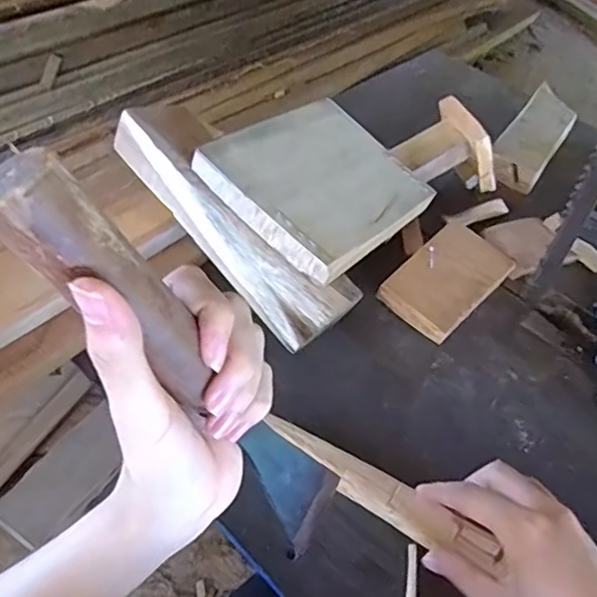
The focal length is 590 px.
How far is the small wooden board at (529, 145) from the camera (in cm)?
66.0
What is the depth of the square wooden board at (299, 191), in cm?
50.0
